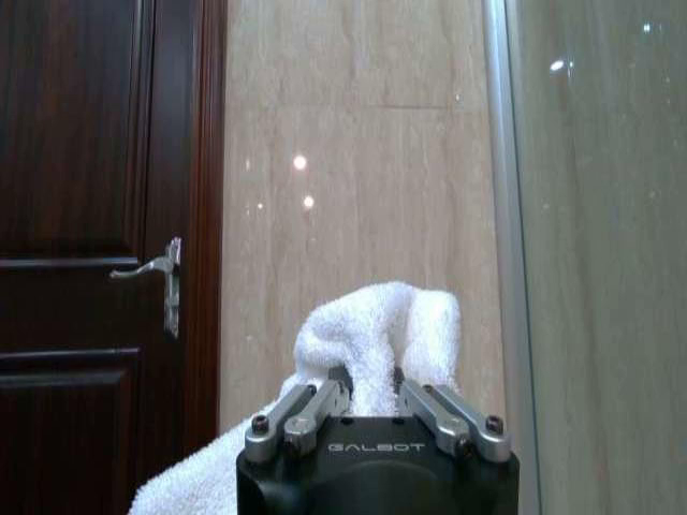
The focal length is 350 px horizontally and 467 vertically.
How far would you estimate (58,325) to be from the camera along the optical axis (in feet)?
2.253

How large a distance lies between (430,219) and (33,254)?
0.804m

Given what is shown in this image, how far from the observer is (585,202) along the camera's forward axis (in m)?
0.692

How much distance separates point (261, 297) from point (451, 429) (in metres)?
0.535

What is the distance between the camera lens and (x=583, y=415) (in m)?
0.645

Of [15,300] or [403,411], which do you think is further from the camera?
[15,300]

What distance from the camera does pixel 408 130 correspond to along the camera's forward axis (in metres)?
0.680

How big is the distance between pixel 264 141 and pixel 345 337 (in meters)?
0.525

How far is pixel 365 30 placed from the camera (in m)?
0.697

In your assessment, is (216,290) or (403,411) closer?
(403,411)

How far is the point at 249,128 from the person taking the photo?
2.149 ft

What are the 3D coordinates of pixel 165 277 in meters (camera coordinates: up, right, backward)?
(-0.022, -0.367, -0.694)

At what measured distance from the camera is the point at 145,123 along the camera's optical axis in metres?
0.741

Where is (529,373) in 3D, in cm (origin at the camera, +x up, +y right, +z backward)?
(-14.7, 32.1, -60.7)

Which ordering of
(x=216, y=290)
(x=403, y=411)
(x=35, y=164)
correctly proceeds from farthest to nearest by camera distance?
(x=35, y=164)
(x=216, y=290)
(x=403, y=411)

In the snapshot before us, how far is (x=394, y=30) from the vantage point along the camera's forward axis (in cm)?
70.2

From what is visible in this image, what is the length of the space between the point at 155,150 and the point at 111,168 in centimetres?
9.5

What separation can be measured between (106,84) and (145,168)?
0.172 m

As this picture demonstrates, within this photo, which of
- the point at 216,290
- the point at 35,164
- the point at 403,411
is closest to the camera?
the point at 403,411

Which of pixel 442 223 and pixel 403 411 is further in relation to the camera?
pixel 442 223

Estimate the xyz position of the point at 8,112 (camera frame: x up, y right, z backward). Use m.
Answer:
(0.239, -0.719, -0.727)

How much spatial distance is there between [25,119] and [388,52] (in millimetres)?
772

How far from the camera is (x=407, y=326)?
209 millimetres
